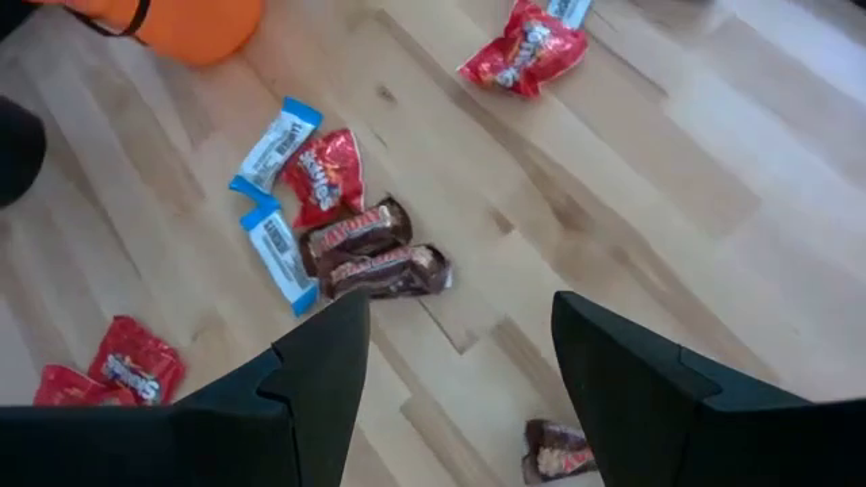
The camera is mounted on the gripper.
Input: How far apart sideways are the gripper tips and the brown candy seen at (555, 453), and in what direction in centimetres? Use a full sentence.
Output: The lateral move that lines the hand up with the brown candy seen at (555, 453) is 6.4 cm right.
Input: Quick one: depth of the brown candy seen at (555, 453) in centimetres? Use a full sentence.
Output: The distance between the lens and the brown candy seen at (555, 453) is 26.3 cm.
Input: Where does the brown candy seen at (555, 453) lie vertically with respect to the gripper's line of approach, according to the wrist camera in centimetres? Use a full sentence.
Output: According to the wrist camera, the brown candy seen at (555, 453) sits relative to the claw's center line at 15.6 cm down.
